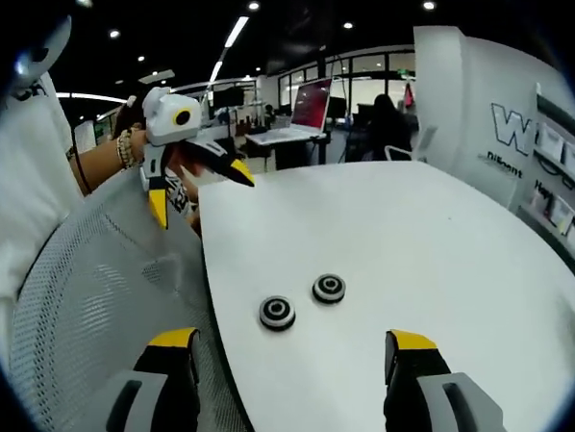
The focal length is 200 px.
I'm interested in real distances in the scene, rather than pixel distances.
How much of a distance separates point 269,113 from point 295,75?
1345 millimetres

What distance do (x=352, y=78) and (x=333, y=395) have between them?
14.158 ft

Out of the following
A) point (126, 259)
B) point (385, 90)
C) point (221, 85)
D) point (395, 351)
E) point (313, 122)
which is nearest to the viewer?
point (395, 351)

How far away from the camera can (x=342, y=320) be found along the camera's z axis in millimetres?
220

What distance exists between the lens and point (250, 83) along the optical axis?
4409 mm

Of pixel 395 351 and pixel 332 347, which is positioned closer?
pixel 395 351

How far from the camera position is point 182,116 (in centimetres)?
22.2

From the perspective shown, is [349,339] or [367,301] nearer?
[349,339]

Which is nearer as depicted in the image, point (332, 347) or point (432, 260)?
point (332, 347)

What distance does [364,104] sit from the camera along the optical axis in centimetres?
291.4

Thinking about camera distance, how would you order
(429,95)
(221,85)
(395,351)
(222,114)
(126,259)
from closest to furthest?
(395,351) < (126,259) < (429,95) < (222,114) < (221,85)

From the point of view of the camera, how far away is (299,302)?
0.809ft

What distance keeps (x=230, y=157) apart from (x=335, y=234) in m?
0.231

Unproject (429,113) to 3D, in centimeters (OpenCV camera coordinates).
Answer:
(146.4, -111.9, 154.6)

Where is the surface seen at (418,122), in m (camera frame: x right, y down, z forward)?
(1.402, -1.045, 1.700)

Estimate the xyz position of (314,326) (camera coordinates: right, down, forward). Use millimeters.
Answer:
(32, 131, 215)

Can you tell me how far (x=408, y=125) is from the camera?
1.777 m

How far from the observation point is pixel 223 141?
3.303 meters

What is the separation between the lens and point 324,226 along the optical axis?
397 mm

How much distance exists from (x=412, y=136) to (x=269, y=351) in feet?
7.640

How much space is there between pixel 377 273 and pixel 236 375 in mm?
245

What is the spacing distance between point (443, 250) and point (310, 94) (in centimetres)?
78.0

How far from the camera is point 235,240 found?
14.24 inches
